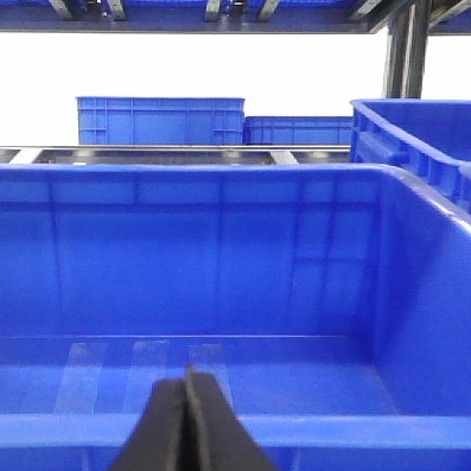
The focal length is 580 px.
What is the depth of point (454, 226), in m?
0.364
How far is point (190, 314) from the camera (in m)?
0.525
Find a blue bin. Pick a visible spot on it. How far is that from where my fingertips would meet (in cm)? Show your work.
Where the fingertips would meet: pixel (189, 420), depth: about 11.7 cm
Blue bin: pixel (108, 120), depth: about 151.9 cm
Forward = object depth - fingertip depth = 151.9 - 11.7 = 140.2 cm
Right of the fingertips: about -17.4 cm
Down from the fingertips: about -39.6 cm
Total distance = sqrt(forward^2 + right^2 + down^2) = sqrt(140.2^2 + (-17.4)^2 + (-39.6)^2) = 146.7 cm
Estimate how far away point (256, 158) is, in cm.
116.3
